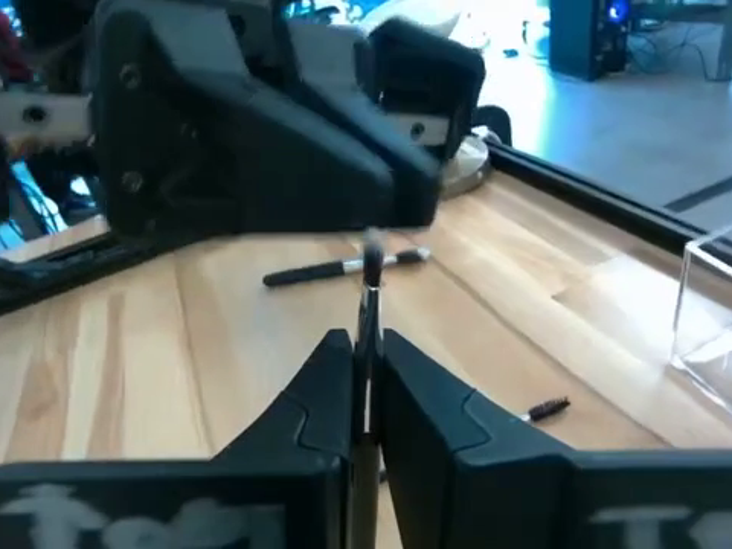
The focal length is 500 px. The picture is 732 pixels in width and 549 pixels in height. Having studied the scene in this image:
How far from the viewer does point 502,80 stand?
342.0 centimetres

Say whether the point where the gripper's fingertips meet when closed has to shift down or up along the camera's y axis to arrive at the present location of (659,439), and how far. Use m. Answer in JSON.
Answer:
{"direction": "down", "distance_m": 0.065}

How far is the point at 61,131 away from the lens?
0.12m

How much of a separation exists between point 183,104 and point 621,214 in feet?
1.26

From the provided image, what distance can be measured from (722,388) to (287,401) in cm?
29.0

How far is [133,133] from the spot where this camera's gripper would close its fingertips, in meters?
0.08

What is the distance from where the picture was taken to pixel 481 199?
1.614 ft

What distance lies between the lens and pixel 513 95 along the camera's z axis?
3.14 m

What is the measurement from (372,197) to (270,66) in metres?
0.08

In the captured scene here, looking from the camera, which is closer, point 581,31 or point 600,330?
point 600,330

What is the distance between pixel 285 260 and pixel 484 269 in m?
0.18

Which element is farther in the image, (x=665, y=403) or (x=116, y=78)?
(x=665, y=403)

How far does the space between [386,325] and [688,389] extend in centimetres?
18.3

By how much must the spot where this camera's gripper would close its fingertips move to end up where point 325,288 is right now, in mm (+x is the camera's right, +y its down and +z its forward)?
(-36, -6, 308)

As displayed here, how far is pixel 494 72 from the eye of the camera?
3.58 meters

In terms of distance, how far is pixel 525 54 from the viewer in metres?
3.65

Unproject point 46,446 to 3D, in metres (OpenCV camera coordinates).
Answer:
(-0.222, 0.120, 0.326)

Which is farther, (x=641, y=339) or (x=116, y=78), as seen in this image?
(x=641, y=339)

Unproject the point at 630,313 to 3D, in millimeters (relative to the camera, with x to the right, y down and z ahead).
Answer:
(170, 25, 335)

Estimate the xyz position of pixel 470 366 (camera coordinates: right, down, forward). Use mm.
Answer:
(65, 58, 321)

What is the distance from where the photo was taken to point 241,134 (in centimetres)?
10.0

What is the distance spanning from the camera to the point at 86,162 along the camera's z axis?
0.13 metres

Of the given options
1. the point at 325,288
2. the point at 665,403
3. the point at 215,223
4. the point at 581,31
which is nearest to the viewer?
the point at 215,223

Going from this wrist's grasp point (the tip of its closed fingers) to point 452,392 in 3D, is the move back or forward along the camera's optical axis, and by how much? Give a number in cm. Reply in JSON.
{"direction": "back", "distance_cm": 3.3}

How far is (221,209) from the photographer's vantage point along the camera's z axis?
11.5 cm

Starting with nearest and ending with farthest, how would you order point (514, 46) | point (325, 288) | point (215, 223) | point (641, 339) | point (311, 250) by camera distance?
point (215, 223), point (641, 339), point (325, 288), point (311, 250), point (514, 46)
